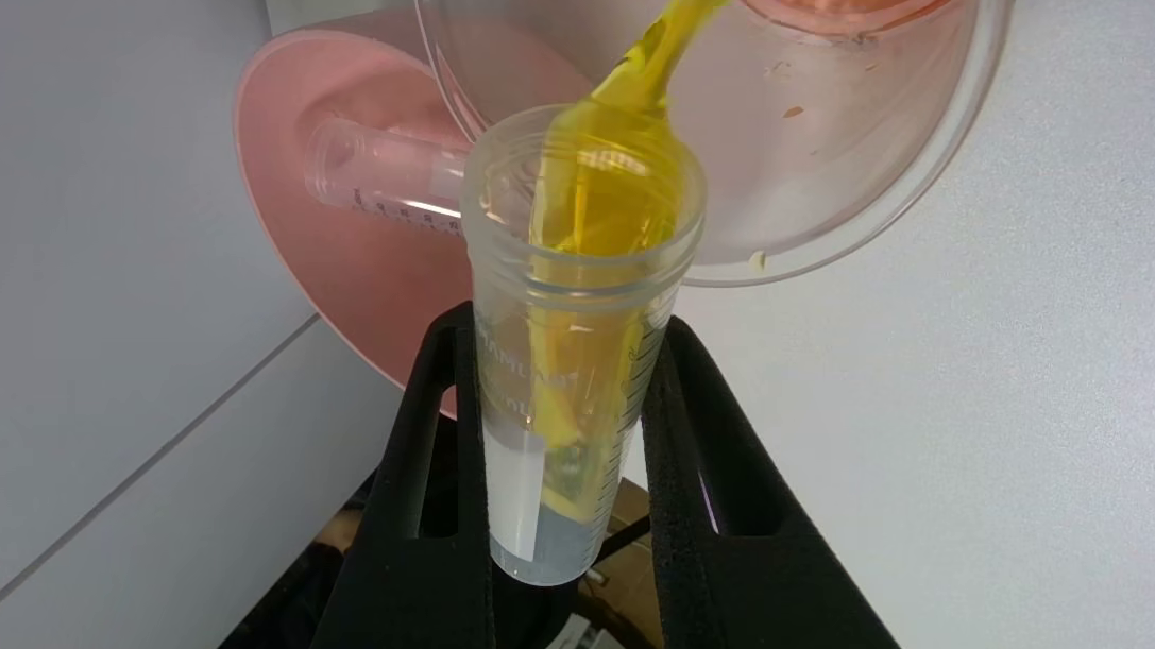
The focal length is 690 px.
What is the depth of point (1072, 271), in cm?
18.0
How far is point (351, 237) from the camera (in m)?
0.276
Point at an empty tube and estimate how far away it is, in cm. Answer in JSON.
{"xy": [375, 178], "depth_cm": 23.8}
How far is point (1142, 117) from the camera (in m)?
0.151
